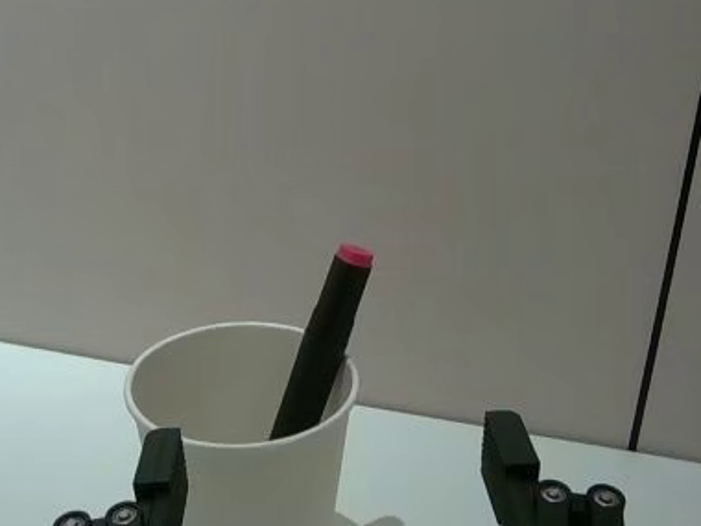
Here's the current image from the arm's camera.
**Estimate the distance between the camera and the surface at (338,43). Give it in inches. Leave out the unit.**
15.0

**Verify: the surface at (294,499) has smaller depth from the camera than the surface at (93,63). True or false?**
true

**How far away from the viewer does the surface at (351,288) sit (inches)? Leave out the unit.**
11.1

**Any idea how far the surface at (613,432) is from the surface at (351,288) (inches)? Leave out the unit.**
9.3

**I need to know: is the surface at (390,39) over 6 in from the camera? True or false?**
true

